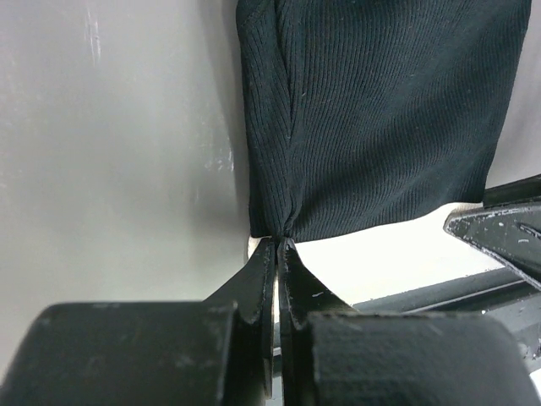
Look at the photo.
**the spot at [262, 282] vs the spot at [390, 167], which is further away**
The spot at [390, 167]

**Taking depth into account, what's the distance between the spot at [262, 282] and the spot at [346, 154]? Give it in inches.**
3.1 inches

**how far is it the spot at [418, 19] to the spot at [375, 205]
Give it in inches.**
3.1 inches

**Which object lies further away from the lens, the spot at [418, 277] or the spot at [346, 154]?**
The spot at [418, 277]

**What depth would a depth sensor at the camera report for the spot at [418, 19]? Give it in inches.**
5.2 inches

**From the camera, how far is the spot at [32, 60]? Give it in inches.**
3.8 inches

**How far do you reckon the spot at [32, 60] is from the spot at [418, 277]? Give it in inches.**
8.8 inches

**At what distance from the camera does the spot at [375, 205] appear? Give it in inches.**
6.1 inches

